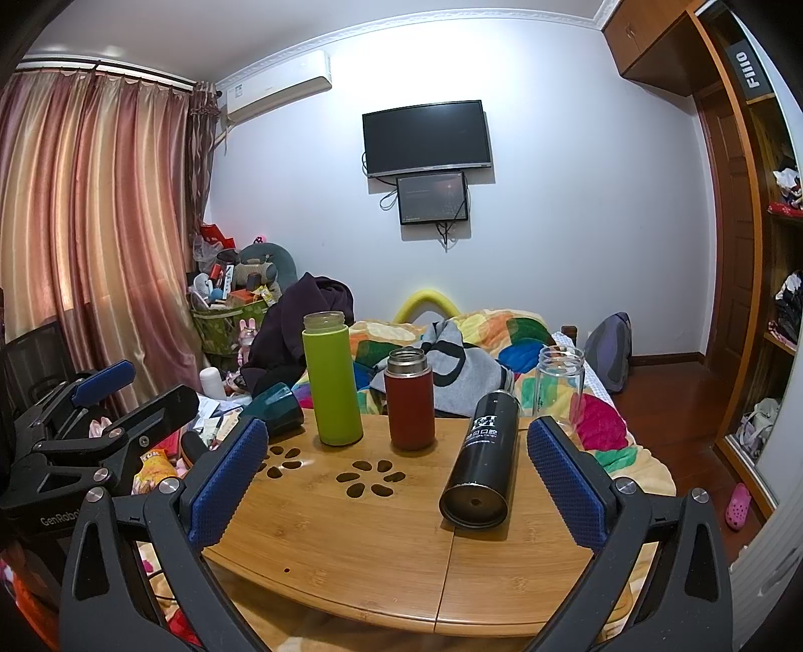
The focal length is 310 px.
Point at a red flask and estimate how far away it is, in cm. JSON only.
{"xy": [409, 399], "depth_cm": 37.2}
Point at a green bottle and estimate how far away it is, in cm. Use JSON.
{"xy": [332, 379], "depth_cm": 39.2}
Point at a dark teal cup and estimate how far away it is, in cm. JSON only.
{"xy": [276, 408], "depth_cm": 42.8}
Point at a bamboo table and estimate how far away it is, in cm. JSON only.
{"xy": [382, 542], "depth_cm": 24.1}
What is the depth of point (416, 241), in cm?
184.6
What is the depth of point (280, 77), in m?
1.511
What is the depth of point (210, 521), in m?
0.065
